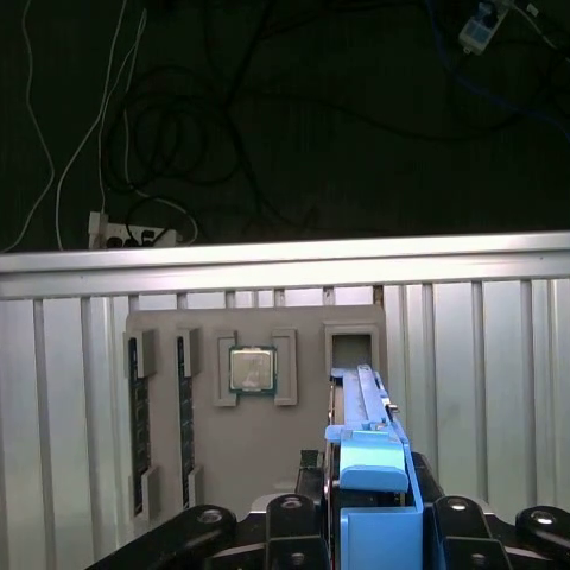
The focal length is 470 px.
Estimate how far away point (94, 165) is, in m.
1.23
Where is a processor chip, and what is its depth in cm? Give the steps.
Pixel: (254, 362)
Endpoints: (252, 347), (252, 392)
Apparent span = 392 - 347 = 45 px
True span: about 3.5 cm
Depth = focal length * true span / apparent span = 470 * 3.5 / 45 = 36.6 cm
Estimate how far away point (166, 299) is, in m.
0.38
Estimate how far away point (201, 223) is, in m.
1.23
